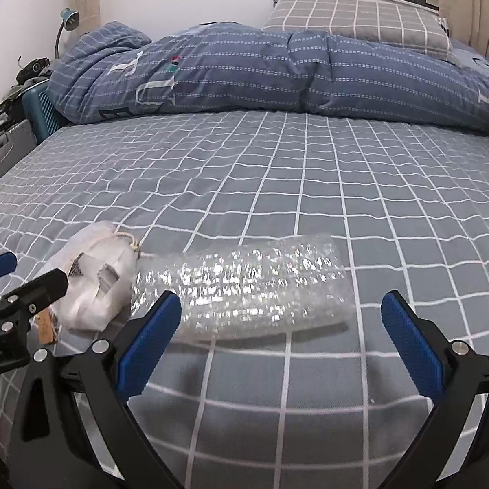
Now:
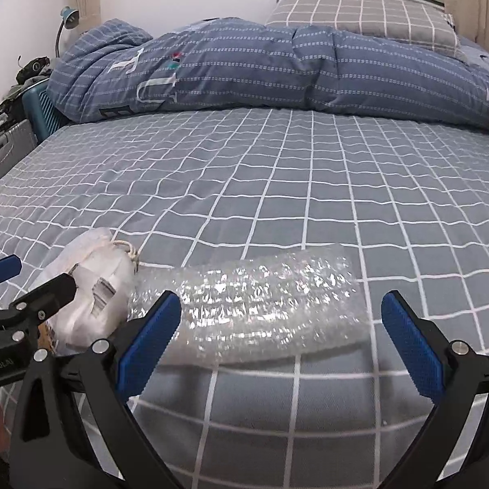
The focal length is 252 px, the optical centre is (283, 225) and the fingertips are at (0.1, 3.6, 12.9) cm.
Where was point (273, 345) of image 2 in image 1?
[265, 321]
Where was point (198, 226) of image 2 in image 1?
[197, 220]
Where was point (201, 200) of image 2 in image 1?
[199, 196]
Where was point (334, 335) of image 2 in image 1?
[322, 313]
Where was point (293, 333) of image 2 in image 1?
[283, 310]
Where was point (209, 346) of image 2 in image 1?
[206, 322]
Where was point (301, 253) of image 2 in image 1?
[292, 240]
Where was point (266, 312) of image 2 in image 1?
[258, 291]
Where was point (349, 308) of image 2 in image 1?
[335, 289]
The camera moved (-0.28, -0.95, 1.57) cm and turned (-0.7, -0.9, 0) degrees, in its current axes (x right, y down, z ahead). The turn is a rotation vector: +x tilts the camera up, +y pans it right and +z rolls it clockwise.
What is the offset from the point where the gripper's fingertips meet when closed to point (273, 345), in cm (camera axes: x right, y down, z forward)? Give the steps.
In image 1: (265, 321)
Lens distortion: too large to triangulate
Depth by eye: about 12.2 cm
Right of the camera: about -0.5 cm
Down from the camera: about 6.3 cm
Offset = (right, down, depth) - fingertips = (-0.5, 6.3, 12.2) - (0.1, 3.6, 12.9) = (-0.6, 2.7, -0.7) cm
Between the fingers? no
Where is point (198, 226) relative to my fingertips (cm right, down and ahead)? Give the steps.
In image 1: (197, 220)
Lens distortion: small
With the camera's turn undone = (197, 220) rotated by (0.7, 0.9, 0) degrees = (201, 217)
Shift in y = 217 - 226 = -9 px, too small to triangulate
Depth by eye: about 24.1 cm
Right of the camera: about -8.5 cm
Down from the camera: about 0.1 cm
Offset = (right, down, depth) - fingertips = (-8.5, 0.1, 24.1) - (0.1, 3.6, 12.9) = (-8.6, -3.5, 11.2) cm
Between the fingers? no
